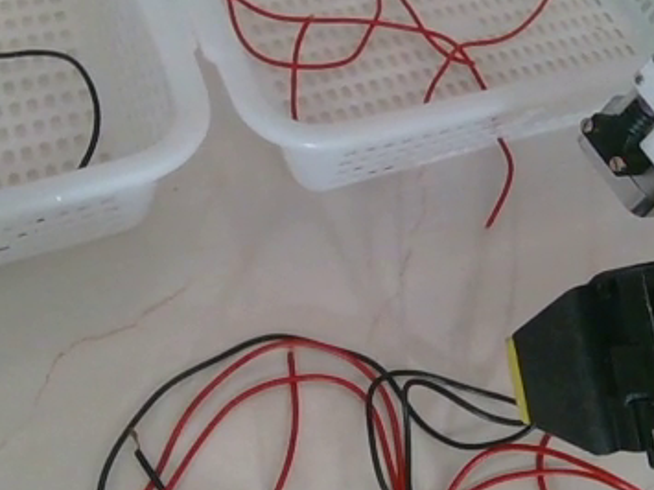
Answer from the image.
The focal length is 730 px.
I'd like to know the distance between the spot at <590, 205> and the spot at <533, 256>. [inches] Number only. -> 2.2
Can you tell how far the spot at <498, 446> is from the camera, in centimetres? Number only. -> 35.9
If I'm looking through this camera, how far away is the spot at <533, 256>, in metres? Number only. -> 0.417
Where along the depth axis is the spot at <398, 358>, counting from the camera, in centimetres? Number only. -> 38.3
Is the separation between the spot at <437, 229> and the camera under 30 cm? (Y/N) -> N
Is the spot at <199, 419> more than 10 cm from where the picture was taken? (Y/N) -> Y
